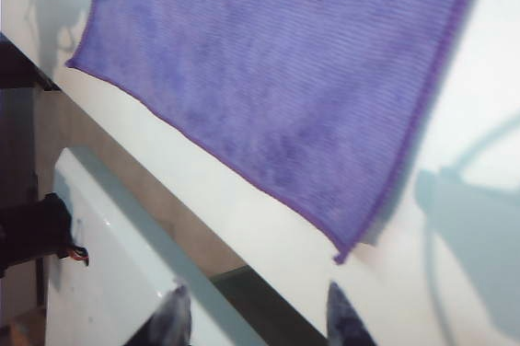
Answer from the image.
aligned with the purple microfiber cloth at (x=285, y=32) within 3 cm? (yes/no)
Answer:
Yes
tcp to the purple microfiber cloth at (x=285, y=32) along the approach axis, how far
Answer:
135 mm
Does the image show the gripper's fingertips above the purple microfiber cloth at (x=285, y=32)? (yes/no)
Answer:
No
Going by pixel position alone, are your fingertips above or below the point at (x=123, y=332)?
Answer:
Above
